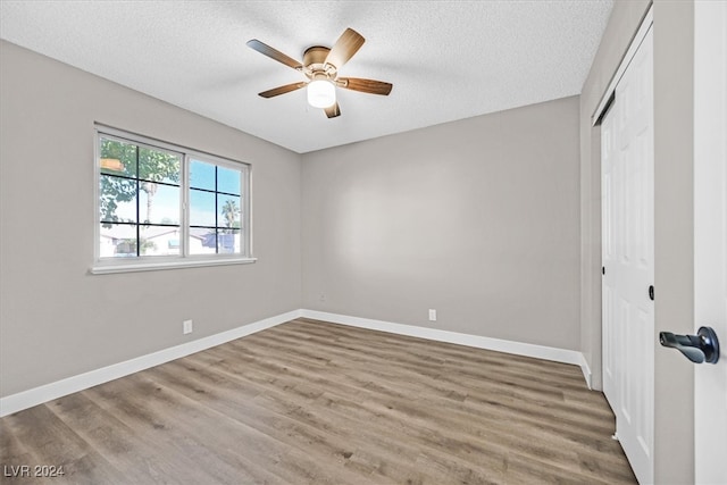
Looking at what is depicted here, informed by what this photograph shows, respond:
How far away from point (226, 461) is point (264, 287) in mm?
2529

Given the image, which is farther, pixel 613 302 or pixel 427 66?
pixel 427 66

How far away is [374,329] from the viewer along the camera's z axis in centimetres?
386

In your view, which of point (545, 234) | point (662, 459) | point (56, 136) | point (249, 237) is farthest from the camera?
point (249, 237)

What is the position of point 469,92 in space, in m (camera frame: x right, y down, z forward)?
(0.98, -1.38, 2.70)

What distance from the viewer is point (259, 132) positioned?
3.67 meters

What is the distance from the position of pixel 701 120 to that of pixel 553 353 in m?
2.87

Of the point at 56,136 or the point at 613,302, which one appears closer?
the point at 613,302

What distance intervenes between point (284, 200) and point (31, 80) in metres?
2.57

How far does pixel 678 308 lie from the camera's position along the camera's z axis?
89 centimetres

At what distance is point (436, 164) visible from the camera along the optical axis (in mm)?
3469

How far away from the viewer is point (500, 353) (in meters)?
3.01

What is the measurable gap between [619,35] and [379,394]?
2.68 metres

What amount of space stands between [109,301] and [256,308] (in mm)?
1567

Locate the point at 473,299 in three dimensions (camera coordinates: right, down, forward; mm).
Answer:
(1217, 631, 3252)

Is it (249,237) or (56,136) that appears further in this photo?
(249,237)

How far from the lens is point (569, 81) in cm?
249

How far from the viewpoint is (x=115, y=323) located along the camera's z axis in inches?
99.2

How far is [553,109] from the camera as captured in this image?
282cm

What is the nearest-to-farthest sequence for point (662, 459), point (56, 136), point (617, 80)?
1. point (662, 459)
2. point (617, 80)
3. point (56, 136)

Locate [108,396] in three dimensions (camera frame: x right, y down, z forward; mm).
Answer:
(-1912, 1158, 2195)

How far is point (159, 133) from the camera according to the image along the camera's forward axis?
9.33 feet

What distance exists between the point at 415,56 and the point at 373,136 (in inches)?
67.2
